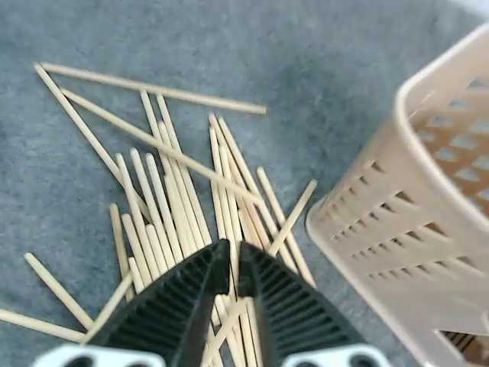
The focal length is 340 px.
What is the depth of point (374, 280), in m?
0.213
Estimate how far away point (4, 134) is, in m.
0.267
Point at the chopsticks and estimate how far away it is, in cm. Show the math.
Location: (153, 89)
Edges: (39, 66), (265, 111)
Span in pixels = sqrt((265 - 39)**2 + (111 - 66)**2) = 230 px
Actual span ~ 19.3 cm
Depth = focal length * actual span / span in pixels = 340 * 19.3 / 230 = 28.5 cm
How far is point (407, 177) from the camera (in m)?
0.122
